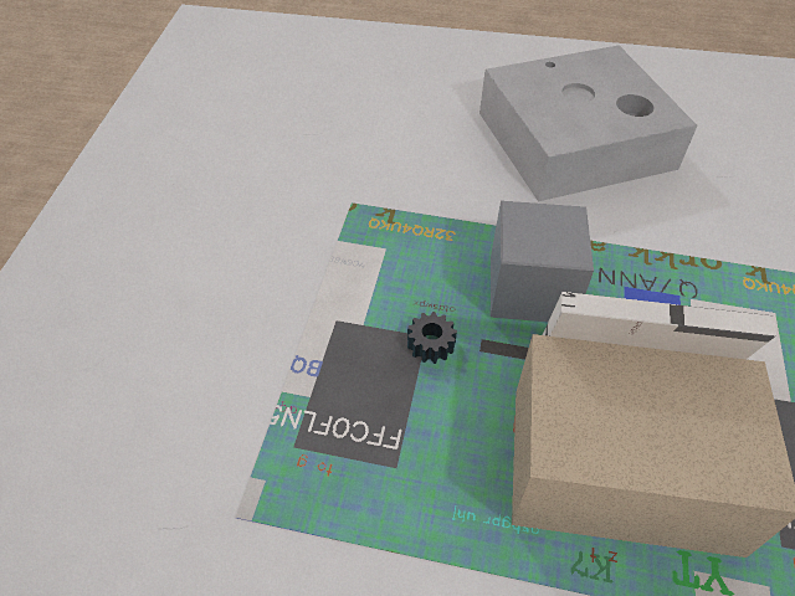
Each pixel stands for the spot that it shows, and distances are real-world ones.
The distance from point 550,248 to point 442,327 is 7.9 centimeters.
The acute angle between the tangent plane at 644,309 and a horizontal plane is 14 degrees.
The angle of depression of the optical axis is 51 degrees.
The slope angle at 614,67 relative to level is 0 degrees.
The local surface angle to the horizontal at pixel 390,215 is 2 degrees.
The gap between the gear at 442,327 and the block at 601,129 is 13.9 centimeters.
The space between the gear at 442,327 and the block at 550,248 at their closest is 2.8 centimeters.
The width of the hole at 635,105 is 2.8 centimeters.
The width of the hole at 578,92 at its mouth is 2.5 centimeters.
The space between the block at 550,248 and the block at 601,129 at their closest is 6.0 centimeters.
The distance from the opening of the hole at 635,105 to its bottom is 1.6 centimeters.
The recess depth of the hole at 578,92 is 0.4 centimeters.
